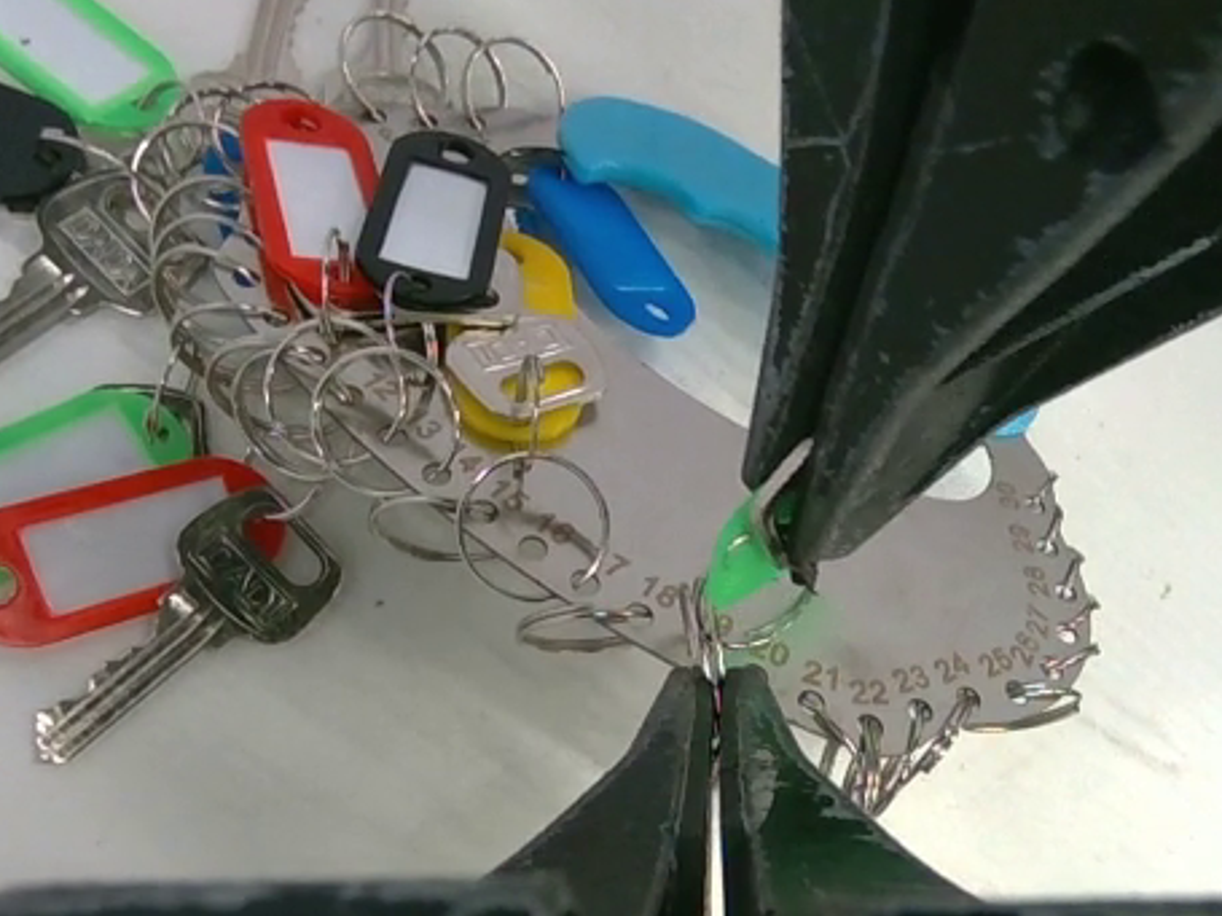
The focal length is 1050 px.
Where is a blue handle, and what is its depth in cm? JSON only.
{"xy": [589, 221], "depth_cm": 20.8}
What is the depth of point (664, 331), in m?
0.20
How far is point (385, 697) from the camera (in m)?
0.18
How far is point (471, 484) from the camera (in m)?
0.16
